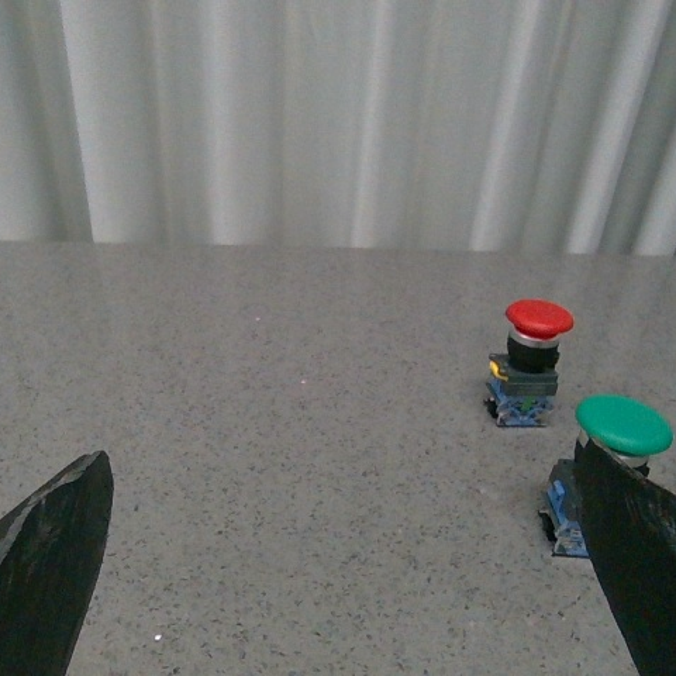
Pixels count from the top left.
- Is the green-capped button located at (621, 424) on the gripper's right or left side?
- Going by the photo, right.
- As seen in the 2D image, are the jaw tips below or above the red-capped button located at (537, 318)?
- In the 2D image, the jaw tips are below the red-capped button located at (537, 318).
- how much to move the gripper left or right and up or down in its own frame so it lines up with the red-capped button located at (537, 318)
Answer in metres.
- It's 0.140 m right and 0.084 m down.
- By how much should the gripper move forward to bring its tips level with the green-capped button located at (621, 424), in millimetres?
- 114 mm or so.
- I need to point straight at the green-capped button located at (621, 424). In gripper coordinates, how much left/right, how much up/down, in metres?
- Go 0.137 m right and 0.084 m down.
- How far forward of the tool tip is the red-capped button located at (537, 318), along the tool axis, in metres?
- Looks like 0.215 m.
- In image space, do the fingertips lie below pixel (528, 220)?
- Yes.
